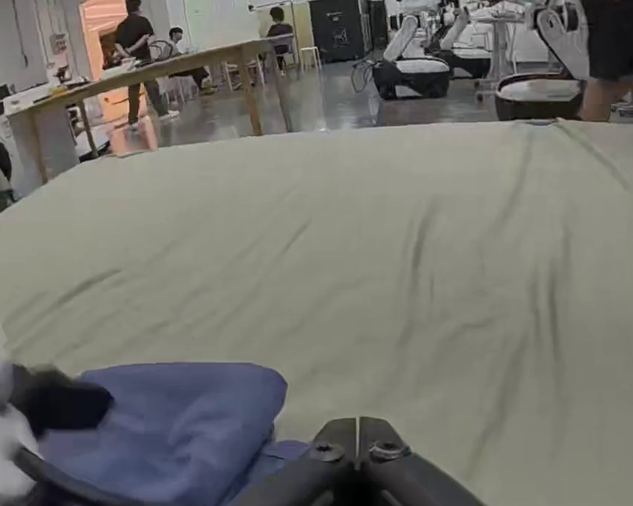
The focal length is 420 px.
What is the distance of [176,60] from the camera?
1852 mm

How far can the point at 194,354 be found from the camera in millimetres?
401

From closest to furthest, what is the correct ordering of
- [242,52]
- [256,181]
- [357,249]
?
[357,249], [256,181], [242,52]

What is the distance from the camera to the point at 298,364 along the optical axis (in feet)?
1.212

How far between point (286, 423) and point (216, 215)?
18.68 inches

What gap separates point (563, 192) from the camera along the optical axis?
57.3cm

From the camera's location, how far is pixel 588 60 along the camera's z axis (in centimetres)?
195.4

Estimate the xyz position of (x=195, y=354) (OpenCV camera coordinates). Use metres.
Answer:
(-0.122, 0.101, 0.401)

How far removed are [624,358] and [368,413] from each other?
228mm

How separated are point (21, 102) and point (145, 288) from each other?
260.2 centimetres

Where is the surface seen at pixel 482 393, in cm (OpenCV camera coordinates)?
(13.0, 11.3, 30.2)

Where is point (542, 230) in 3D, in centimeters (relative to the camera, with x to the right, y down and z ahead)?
(29.4, -2.9, 49.2)

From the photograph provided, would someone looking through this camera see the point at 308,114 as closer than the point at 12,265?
No

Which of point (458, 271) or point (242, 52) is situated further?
point (242, 52)

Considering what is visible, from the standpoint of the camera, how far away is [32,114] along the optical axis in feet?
7.288

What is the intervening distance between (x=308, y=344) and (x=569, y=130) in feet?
2.816

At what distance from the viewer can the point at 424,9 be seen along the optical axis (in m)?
3.246

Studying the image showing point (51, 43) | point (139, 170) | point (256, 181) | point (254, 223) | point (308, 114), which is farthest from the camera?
point (51, 43)

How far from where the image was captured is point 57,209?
3.165ft

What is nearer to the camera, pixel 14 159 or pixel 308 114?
pixel 14 159

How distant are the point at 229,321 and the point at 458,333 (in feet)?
0.773

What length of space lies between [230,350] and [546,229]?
0.417 meters

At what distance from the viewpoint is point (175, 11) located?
6.117 meters
